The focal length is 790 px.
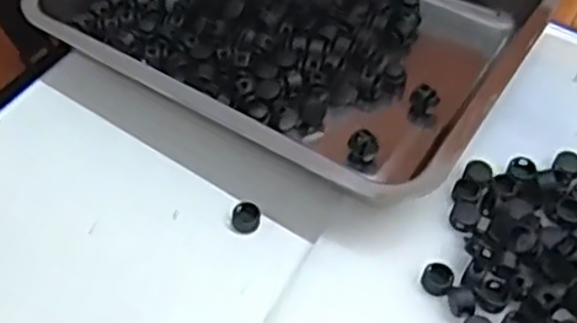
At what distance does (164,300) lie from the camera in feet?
1.483

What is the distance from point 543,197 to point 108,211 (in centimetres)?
26.2

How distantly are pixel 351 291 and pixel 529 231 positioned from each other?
0.350 feet

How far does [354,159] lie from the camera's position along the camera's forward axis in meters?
0.506

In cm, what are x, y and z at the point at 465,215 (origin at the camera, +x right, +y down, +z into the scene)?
(10.5, 3.2, 47.6)

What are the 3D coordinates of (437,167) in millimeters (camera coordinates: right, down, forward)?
(82, 3, 443)

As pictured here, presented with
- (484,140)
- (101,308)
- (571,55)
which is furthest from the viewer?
(571,55)

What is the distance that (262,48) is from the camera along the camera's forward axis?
1.760 ft

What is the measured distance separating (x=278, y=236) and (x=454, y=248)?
10.3 cm

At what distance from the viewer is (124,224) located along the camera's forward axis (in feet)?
1.576

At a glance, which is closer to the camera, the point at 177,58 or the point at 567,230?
the point at 567,230

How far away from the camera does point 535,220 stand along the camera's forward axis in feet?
1.536

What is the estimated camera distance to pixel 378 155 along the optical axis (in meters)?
0.506

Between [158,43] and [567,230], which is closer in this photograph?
[567,230]

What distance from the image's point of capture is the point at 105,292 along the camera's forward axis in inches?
17.79

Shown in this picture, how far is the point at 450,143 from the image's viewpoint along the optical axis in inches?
17.83

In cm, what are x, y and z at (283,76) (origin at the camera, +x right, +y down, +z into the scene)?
(-0.3, -5.7, 52.9)

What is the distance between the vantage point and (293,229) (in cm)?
47.7

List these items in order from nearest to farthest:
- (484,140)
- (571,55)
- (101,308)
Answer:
(101,308) < (484,140) < (571,55)

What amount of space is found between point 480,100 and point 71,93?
277 millimetres

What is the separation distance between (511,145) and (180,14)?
246 mm

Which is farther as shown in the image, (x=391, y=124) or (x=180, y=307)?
(x=391, y=124)

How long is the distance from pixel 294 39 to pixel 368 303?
0.647 feet
